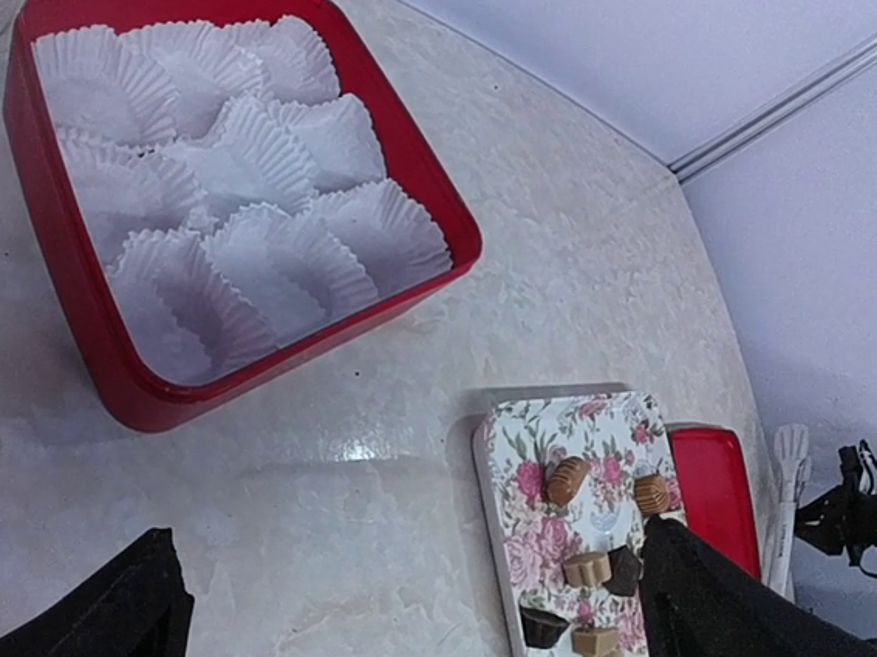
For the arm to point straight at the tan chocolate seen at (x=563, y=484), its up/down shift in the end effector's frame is 14.2 centimetres down.
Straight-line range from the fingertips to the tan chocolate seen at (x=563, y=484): 22.7 centimetres.
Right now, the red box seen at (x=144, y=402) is 10.6 centimetres from the gripper tips.
